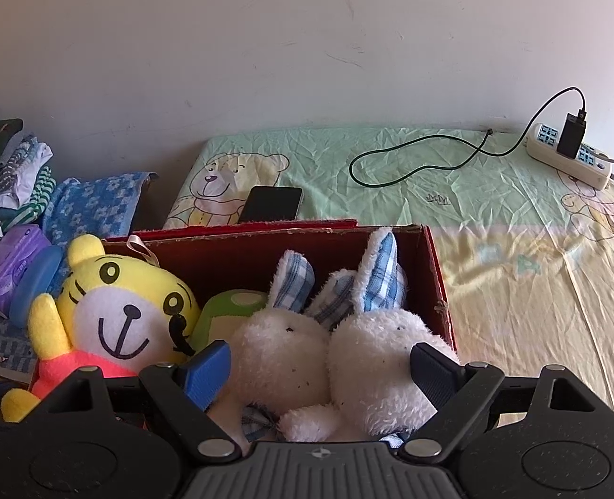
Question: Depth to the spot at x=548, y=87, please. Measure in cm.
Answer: approx. 48 centimeters

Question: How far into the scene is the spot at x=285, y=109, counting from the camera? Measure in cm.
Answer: approx. 58 centimeters

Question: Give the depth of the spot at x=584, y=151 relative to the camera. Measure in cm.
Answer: approx. 46 centimeters

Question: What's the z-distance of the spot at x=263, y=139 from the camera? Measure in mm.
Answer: approx. 595 millimeters

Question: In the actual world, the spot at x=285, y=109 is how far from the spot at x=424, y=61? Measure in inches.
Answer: approx. 10 inches

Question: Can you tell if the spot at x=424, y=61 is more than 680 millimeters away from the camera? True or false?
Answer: false

